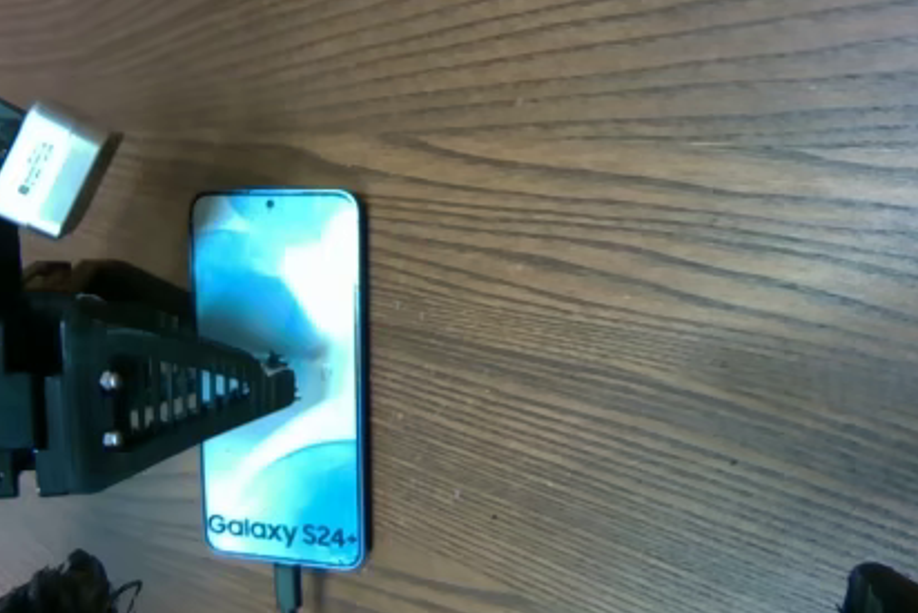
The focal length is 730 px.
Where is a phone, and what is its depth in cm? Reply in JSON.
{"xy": [279, 237], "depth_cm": 29.3}
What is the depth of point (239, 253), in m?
0.297
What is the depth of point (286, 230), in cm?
29.2
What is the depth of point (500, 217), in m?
0.254
